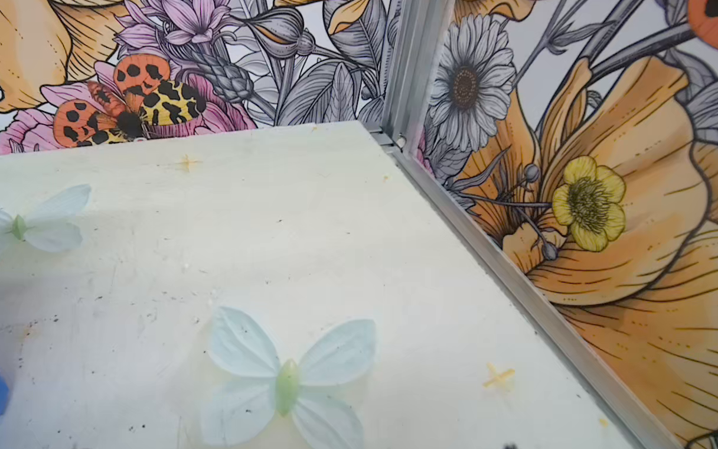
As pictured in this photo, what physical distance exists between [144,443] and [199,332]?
0.066m

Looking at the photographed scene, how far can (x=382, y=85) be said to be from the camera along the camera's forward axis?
0.518 metres

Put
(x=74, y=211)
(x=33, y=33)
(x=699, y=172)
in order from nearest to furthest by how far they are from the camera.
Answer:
(x=699, y=172) < (x=74, y=211) < (x=33, y=33)

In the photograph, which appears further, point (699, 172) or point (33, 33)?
point (33, 33)

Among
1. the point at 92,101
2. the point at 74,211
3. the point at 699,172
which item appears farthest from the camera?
the point at 92,101

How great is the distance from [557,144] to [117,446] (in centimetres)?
35.7

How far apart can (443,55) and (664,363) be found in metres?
0.317

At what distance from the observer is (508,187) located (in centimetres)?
39.4

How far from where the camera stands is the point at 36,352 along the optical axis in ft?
0.660

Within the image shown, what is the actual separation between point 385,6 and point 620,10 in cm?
24.5

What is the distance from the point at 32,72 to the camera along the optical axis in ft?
1.121

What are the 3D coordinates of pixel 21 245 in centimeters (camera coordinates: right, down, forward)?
(-25.1, 1.4, 25.8)

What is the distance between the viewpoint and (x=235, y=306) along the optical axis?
0.251 meters

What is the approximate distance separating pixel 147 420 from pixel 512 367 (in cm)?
21.0

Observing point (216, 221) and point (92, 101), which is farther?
point (92, 101)

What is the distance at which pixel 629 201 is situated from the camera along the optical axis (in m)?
0.300

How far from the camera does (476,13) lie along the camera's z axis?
402 mm

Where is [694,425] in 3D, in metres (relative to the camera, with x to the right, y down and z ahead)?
(0.202, 0.117, 0.276)

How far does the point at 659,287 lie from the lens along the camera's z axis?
28.8 centimetres

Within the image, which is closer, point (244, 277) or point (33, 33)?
point (244, 277)

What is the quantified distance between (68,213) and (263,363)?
20.7cm

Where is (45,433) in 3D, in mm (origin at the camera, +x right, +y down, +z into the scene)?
(-157, 98, 172)

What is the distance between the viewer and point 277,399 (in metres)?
0.210
